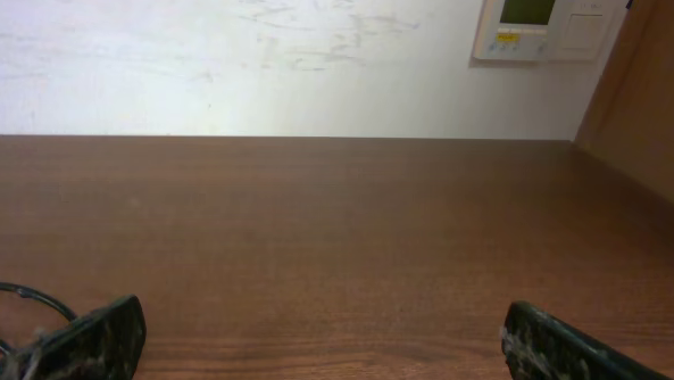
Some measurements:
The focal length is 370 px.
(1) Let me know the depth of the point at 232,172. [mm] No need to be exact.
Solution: 507 mm
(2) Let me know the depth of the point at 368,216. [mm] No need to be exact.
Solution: 438 mm
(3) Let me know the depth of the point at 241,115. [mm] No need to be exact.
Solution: 593 mm
